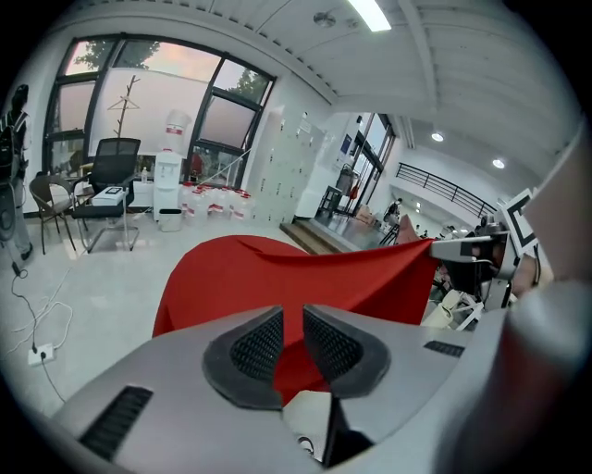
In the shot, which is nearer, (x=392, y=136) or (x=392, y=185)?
(x=392, y=136)

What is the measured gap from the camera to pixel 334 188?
293.8cm

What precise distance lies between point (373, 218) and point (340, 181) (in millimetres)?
2572

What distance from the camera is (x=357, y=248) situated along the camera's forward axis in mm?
2107

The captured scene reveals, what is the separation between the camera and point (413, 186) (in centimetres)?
479.9

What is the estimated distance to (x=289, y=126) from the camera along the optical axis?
160.4cm

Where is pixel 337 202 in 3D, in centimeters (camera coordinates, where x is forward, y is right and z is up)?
(381.7, 129.6, 104.8)

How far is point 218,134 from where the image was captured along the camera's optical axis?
1.74 metres

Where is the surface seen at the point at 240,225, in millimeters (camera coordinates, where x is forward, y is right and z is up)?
(2009, -764, 200)

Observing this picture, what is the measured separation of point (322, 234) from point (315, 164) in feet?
4.03

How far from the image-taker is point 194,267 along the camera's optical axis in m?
0.30

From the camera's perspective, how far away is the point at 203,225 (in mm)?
1645

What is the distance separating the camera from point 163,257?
0.97 m

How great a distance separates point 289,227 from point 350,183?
2.26 metres

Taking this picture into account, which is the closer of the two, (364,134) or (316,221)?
(316,221)

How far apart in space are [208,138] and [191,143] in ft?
0.96

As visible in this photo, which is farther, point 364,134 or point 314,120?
point 364,134
